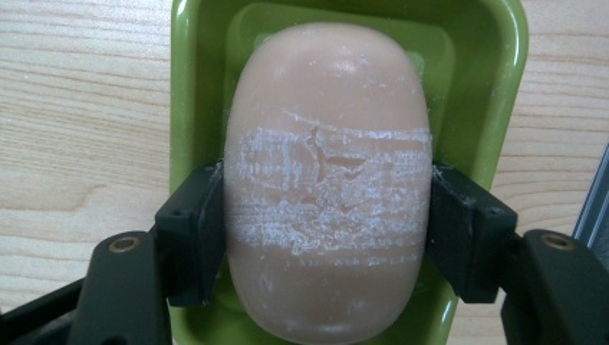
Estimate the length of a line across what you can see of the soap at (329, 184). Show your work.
Physical span ≈ 5.1 cm
Endpoints: (224, 184), (430, 184)
Span in pixels = 430 - 224 = 206 px
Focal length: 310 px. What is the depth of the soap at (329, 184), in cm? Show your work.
Distance = focal length · physical span / span in pixels = 310 · 5.1 / 206 = 7.7 cm
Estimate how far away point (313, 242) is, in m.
0.073
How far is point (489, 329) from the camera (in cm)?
14.2
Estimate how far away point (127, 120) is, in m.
0.118
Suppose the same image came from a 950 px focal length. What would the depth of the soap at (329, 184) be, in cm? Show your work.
Distance = focal length · physical span / span in pixels = 950 · 5.1 / 206 = 23.5 cm
